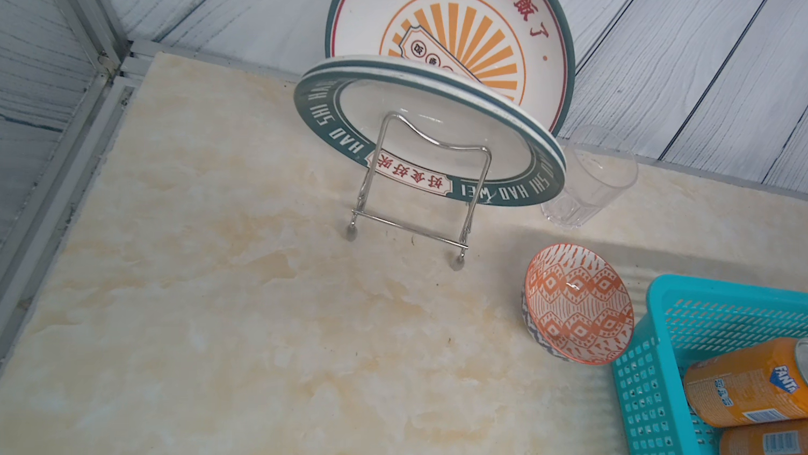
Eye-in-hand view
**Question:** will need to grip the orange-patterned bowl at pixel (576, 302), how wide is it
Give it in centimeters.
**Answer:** 10.6 centimeters, roughly.

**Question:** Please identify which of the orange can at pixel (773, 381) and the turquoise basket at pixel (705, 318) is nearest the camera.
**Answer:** The orange can, by the look of it.

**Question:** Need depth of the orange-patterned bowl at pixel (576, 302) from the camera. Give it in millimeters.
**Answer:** Close to 386 millimeters.

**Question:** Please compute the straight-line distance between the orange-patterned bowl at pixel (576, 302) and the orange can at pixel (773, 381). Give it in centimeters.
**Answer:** Approximately 17.1 centimeters.

